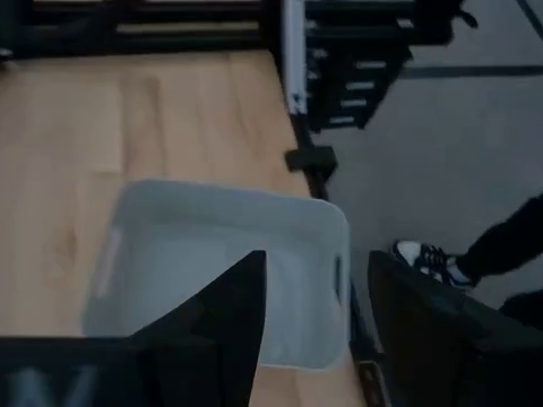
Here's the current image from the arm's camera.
For this photo, is pixel <182, 200> or pixel <480, 51> closer to the camera?
Answer:
I'd say pixel <182, 200>.
the depth at pixel <518, 157>? Roughly is fine.
Answer:
Close to 1.50 m.
Which is the more faraway one, pixel <279, 131> or pixel <527, 106>?
Answer:
Pixel <527, 106> is more distant.
In this image, is pixel <34, 251> over 0.6 m away from the camera?
Answer:
no
What is the Euclidean distance between pixel <182, 200> and pixel <480, 51>? Roughly is fine.
Answer:
Close to 1.96 m.
What's the as-the-crow-flies distance from pixel <34, 251> to pixel <518, 157>? Roughly is fine.
Answer:
1.73 m
Looking at this photo, what's the depth of pixel <372, 79>? Roughly is fine.
Answer:
Pixel <372, 79> sits about 0.58 m away.
Tell me the distance between pixel <372, 79> and pixel <527, 106>. Roughly is fine.
Answer:
Around 1.51 m.
